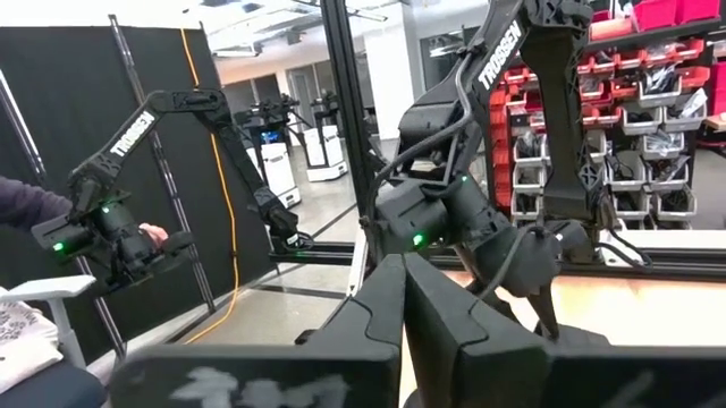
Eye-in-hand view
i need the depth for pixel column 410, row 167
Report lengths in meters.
0.369 meters.

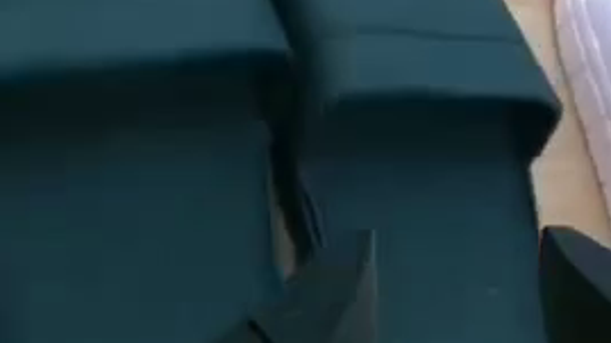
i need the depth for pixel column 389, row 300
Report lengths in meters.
0.233 meters.

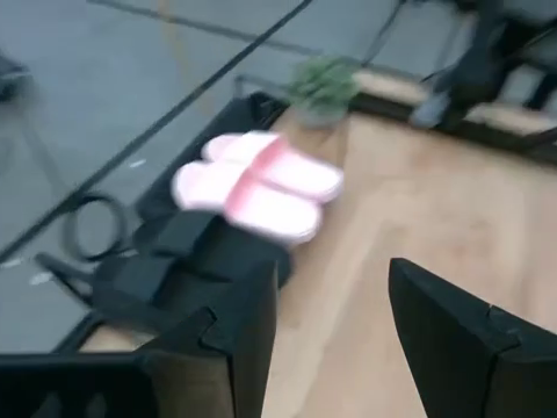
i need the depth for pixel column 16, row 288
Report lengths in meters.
1.539 meters.

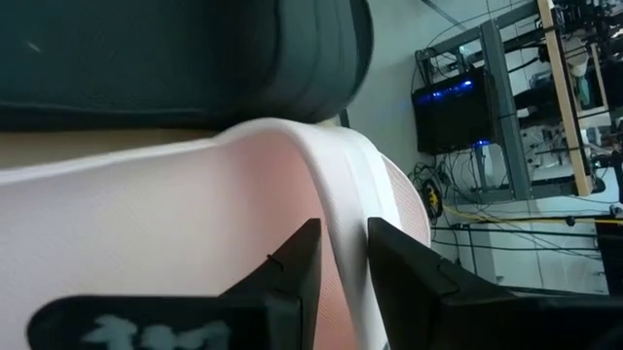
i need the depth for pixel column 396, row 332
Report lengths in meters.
0.078 meters.

